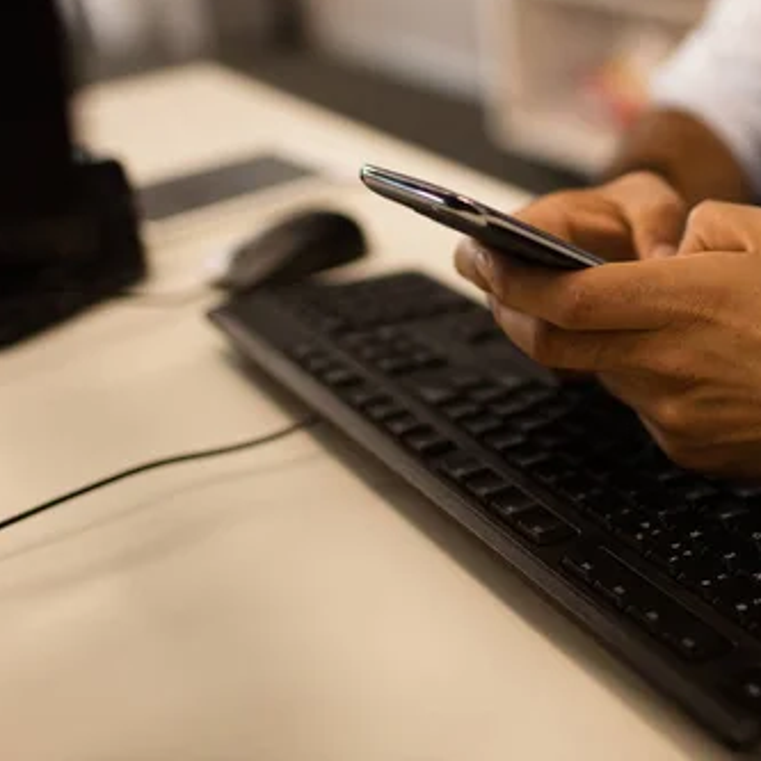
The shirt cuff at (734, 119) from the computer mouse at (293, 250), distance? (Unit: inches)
approx. 12.3 inches
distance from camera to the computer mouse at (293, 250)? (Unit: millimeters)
approx. 1060 millimeters
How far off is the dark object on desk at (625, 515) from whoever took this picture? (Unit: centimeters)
approx. 76.5 centimeters
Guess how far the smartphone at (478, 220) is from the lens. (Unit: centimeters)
approx. 75.9 centimeters
